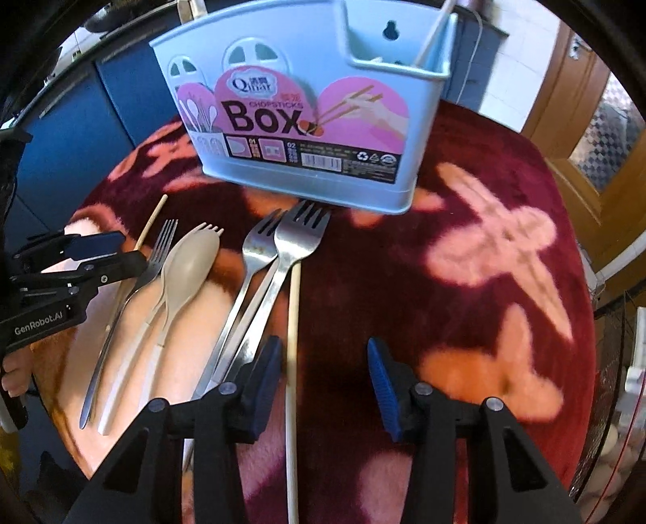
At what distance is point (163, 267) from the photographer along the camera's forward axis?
0.136 m

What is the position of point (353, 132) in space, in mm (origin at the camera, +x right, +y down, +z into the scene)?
(16, -81, 118)

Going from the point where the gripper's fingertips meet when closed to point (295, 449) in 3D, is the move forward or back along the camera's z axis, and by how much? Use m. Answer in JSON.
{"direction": "back", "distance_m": 0.032}

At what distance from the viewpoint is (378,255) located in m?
0.145

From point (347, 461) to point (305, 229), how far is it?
128mm

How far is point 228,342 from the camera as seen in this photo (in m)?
0.121

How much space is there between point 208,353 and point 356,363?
0.078m

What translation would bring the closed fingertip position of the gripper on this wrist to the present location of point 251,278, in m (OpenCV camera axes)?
(-0.041, -0.037, 0.006)

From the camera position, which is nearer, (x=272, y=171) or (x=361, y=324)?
(x=361, y=324)

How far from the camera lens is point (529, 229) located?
15.8 cm

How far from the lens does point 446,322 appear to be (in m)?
0.124

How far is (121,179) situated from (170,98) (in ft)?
1.234

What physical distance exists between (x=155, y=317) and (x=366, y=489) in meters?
0.152

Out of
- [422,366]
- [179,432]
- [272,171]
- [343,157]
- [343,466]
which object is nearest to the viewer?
[179,432]

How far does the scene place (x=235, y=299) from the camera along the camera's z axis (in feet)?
0.433

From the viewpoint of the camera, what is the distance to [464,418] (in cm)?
6.5

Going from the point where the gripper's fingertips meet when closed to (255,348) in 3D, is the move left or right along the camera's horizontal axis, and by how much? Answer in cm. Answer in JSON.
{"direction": "left", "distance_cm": 3.5}

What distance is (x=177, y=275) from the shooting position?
13.2 cm

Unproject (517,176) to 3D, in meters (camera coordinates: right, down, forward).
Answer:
(0.212, -0.113, 0.192)

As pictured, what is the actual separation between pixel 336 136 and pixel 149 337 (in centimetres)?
16.3

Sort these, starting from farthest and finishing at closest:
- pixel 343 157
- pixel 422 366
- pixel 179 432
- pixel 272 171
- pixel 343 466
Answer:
pixel 272 171
pixel 343 157
pixel 422 366
pixel 343 466
pixel 179 432

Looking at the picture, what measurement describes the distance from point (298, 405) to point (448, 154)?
0.247m

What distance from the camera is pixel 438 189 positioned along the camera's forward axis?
0.577 ft

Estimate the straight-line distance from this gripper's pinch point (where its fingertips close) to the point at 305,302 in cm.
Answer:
2.7

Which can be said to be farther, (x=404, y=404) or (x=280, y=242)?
(x=280, y=242)

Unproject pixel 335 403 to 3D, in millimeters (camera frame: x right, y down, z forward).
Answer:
(6, 59, 108)

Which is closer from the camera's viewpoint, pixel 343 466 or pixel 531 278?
pixel 343 466
